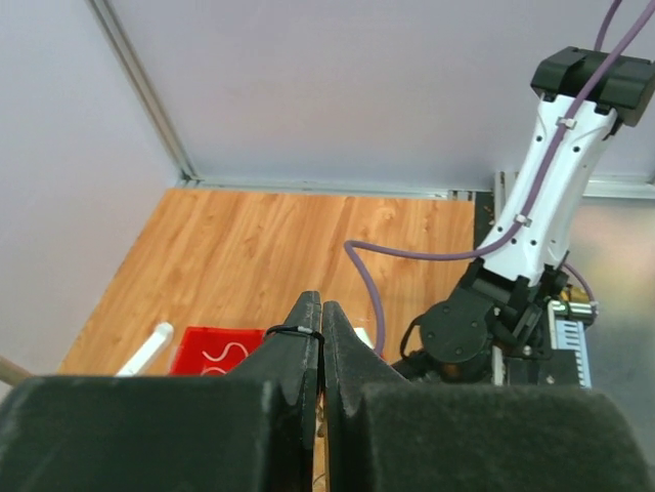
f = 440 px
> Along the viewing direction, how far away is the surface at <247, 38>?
80.5 cm
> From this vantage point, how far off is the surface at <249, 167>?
106.9 cm
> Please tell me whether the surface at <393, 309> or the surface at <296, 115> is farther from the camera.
the surface at <296, 115>
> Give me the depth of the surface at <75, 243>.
80.8 cm
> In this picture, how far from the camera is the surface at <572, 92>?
40.1 cm
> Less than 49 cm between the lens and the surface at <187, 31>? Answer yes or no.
no
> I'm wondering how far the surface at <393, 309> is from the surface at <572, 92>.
44.5 cm
